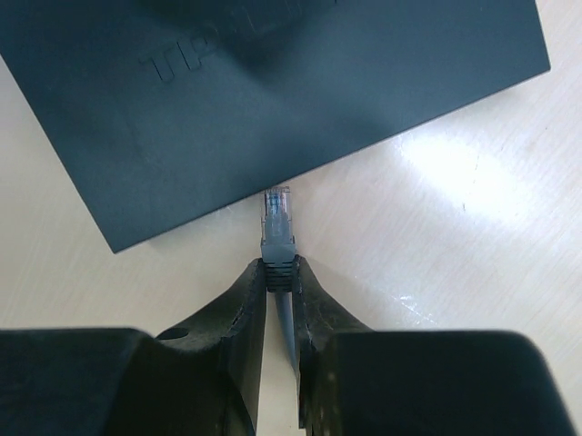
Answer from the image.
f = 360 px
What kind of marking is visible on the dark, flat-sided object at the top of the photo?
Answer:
It bears faint lettering that is partly in shadow.
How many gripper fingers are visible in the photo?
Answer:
Two gripper fingers.
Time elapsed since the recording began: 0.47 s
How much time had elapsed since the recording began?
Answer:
The elapsed time was 0.47 seconds.
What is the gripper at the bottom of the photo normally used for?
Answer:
It is normally used for grasping and holding objects.
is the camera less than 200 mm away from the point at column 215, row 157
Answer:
yes
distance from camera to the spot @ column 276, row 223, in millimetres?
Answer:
I'd estimate 142 mm.
